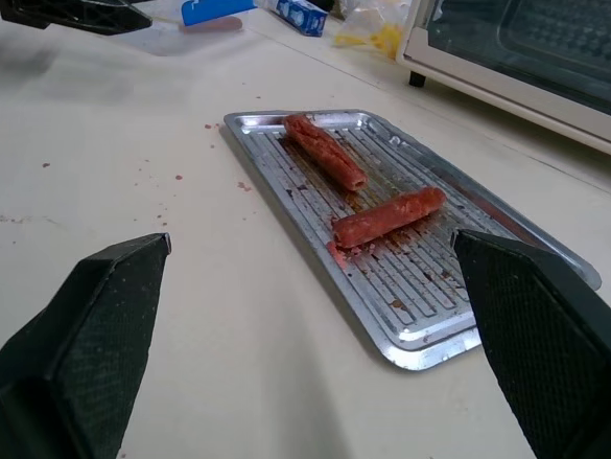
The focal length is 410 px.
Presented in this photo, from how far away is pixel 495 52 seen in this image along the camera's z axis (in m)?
0.433

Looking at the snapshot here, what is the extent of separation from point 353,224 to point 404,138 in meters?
0.160

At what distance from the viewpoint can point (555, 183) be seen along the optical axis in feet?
1.203

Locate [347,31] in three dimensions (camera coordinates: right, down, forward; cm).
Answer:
(6.4, -30.3, 62.8)

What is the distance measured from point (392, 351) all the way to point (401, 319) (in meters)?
0.022

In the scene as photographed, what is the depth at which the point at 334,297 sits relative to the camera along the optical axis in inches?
7.92

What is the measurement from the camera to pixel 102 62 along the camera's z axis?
380mm

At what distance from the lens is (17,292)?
0.168 metres

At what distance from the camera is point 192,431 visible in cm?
14.0

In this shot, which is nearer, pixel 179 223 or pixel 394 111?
pixel 179 223

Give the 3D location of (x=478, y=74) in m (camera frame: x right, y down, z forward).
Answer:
(0.181, -0.162, 0.431)

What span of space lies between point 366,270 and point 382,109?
26.5cm

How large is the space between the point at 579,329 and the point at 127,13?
366 millimetres

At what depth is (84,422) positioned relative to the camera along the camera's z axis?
0.061 meters

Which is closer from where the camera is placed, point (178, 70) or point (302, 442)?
point (302, 442)

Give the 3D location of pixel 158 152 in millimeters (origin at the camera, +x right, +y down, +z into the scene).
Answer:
(-101, -53, 281)

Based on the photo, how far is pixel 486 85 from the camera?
427 millimetres

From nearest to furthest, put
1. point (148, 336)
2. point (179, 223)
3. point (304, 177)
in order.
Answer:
point (148, 336)
point (179, 223)
point (304, 177)

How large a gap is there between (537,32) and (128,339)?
48.5cm

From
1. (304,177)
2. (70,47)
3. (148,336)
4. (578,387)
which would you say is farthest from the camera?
(70,47)

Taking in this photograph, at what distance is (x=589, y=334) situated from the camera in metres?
0.061

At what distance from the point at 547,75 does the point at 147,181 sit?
0.390 metres

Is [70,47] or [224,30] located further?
[224,30]
